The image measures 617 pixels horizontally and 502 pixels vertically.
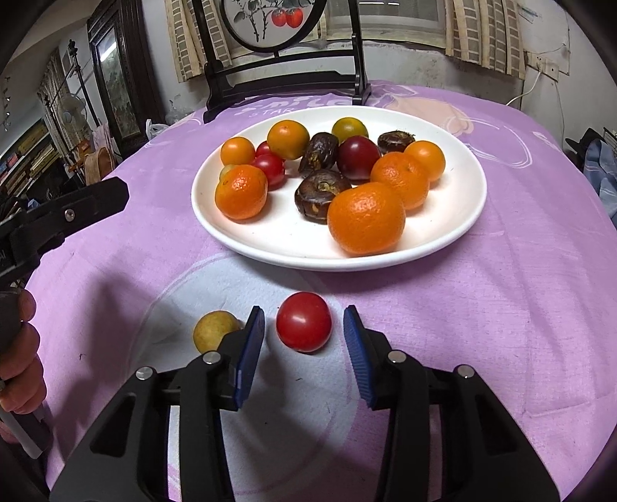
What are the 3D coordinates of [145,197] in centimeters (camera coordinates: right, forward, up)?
(-21.2, 25.6, 7.2)

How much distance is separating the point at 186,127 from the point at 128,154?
1467 mm

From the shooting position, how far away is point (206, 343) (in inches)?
4.25

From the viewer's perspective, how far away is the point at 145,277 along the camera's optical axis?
169mm

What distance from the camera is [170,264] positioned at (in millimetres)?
174

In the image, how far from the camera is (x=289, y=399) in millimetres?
103

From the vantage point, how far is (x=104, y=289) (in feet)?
0.548

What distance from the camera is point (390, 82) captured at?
43.6 centimetres

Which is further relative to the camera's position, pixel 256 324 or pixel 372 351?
pixel 256 324

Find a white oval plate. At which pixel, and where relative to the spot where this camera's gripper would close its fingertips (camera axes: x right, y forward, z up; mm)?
(455, 232), offset (78, -22, 47)

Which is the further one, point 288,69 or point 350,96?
point 288,69

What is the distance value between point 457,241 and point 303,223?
0.373ft

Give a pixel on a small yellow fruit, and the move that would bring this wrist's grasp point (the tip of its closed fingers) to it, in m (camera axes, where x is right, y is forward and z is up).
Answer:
(214, 330), offset (-0.047, -0.019, -0.004)

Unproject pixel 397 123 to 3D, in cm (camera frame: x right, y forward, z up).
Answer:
(10.9, 23.6, 15.1)

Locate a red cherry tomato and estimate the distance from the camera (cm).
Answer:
[304,327], 10.6 cm

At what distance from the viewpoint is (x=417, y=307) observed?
0.121 metres

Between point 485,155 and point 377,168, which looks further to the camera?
point 485,155

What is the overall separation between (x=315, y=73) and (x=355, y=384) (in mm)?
502

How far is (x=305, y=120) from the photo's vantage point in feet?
0.879

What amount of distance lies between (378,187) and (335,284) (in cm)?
6.1
